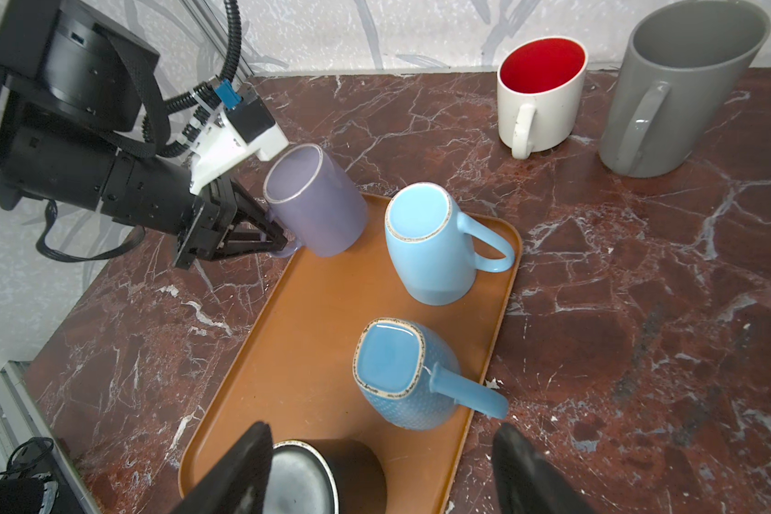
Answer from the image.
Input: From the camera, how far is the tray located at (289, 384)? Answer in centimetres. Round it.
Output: 35 centimetres.
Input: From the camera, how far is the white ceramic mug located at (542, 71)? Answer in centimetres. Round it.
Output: 35 centimetres.
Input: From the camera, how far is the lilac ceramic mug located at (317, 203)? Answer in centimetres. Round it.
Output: 31 centimetres.
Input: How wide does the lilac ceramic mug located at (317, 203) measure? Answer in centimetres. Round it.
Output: 10 centimetres.
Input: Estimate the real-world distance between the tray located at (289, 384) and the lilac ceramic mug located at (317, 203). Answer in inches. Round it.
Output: 8 inches.
